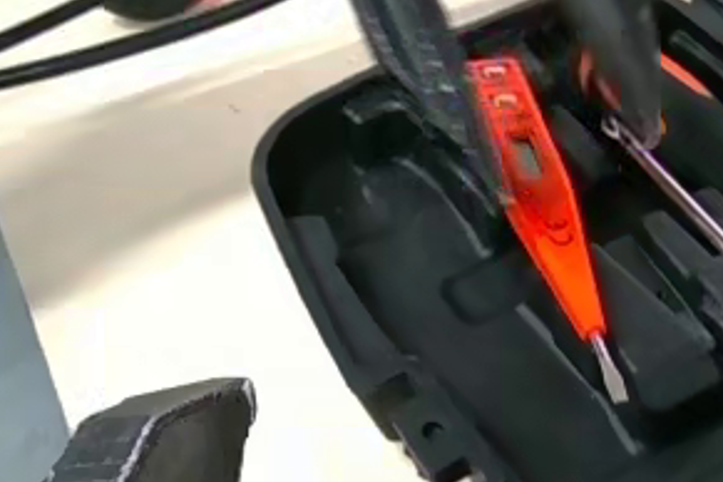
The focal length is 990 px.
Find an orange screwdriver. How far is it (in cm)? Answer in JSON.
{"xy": [542, 207], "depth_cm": 24.3}
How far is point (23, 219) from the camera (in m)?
0.308
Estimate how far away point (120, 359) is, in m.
0.267
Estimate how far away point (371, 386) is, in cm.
21.9
